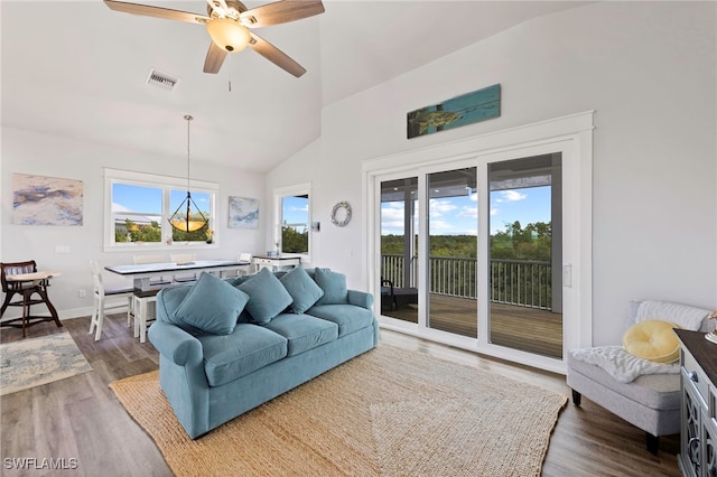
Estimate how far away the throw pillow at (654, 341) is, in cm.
207.2
